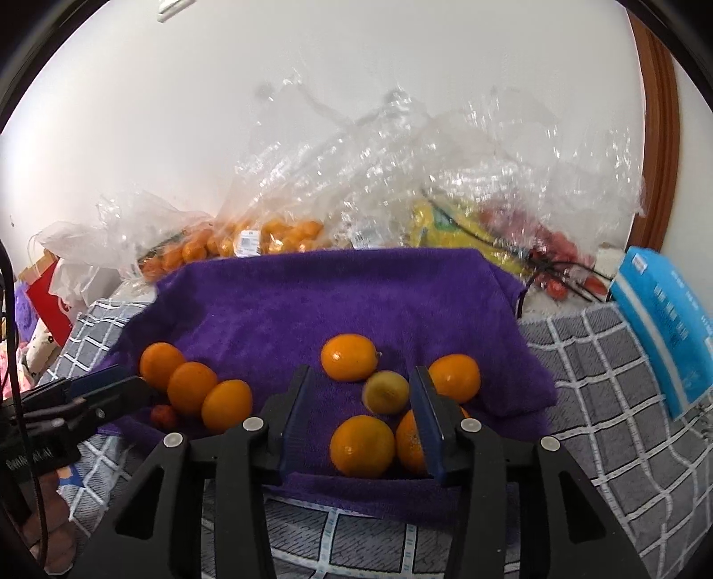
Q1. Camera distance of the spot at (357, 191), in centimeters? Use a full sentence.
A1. Measured from the camera, the spot at (357, 191) is 30.1 cm away.

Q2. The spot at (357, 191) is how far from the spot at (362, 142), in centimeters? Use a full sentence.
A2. The real-world distance between the spot at (362, 142) and the spot at (357, 191) is approximately 6.3 cm.

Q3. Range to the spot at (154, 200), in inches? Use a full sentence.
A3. The spot at (154, 200) lies at roughly 11.1 in from the camera.

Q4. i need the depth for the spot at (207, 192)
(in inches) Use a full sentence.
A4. In camera coordinates, the spot at (207, 192) has a depth of 15.0 in.

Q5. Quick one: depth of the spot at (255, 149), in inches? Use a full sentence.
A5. Measured from the camera, the spot at (255, 149) is 11.3 in away.

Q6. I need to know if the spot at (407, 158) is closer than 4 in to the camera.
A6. No.

